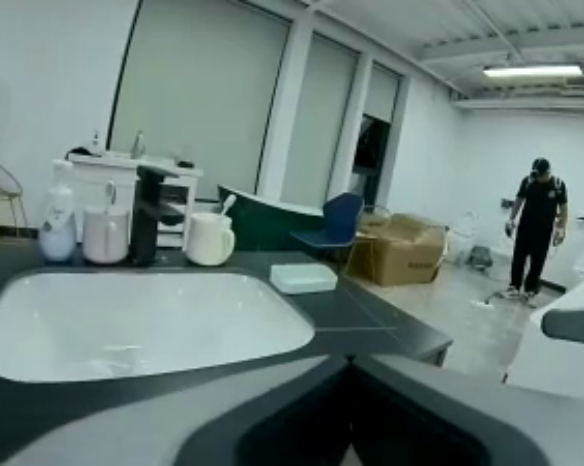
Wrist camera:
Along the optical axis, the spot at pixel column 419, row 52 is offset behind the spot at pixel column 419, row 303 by 1.00m.
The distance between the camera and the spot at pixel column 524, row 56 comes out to 2.70m.
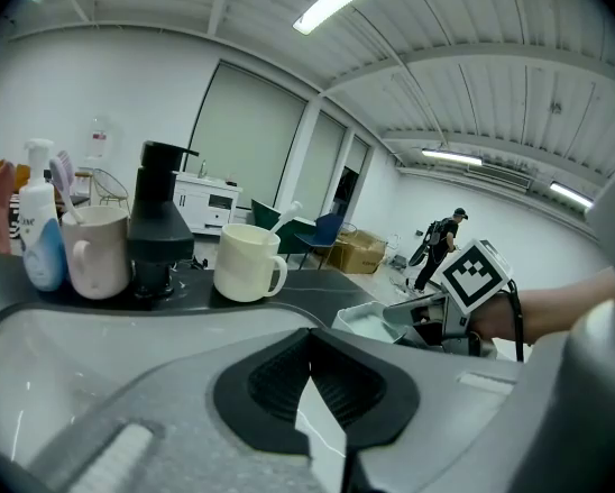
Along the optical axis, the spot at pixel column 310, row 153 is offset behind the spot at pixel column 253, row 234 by 2.60m.
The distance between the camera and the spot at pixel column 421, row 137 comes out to 2.48m.
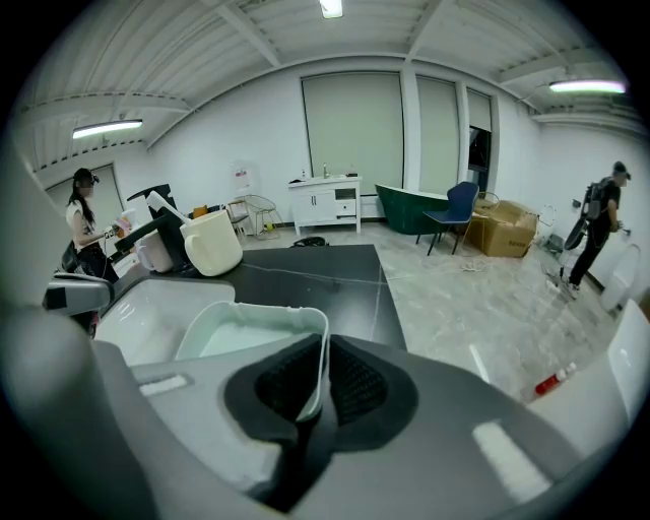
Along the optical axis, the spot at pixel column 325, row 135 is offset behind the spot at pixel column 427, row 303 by 1.03m.
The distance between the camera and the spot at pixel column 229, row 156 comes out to 2.14m.
